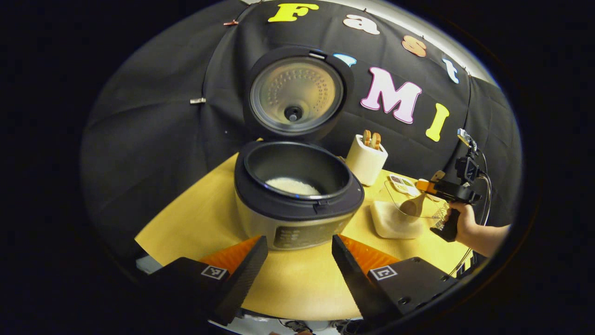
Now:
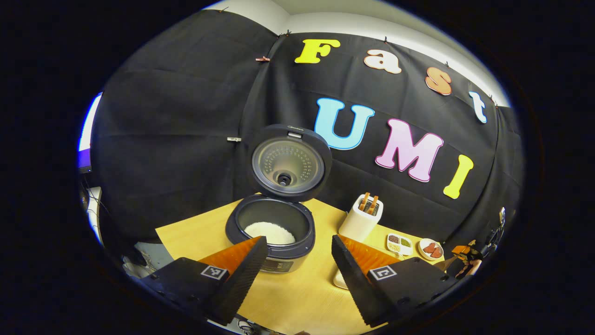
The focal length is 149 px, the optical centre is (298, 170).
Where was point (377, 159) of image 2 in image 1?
[363, 101]
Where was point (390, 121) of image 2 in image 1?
[372, 68]
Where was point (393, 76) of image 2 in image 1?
[372, 35]
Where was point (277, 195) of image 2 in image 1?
[285, 136]
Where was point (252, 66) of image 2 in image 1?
[218, 29]
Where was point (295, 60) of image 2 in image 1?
[269, 20]
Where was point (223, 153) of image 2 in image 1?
[187, 120]
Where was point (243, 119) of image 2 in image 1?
[206, 79]
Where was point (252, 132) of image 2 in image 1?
[219, 90]
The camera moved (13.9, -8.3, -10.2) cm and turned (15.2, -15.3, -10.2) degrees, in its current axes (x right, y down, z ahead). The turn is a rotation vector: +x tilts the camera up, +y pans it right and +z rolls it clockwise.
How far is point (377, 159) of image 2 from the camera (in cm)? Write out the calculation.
In image 1: (363, 101)
Lens distortion: too large to triangulate
Depth ≈ 70.3 cm
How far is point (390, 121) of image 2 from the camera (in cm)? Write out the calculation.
In image 1: (372, 68)
Lens distortion: too large to triangulate
Depth ≈ 63.1 cm
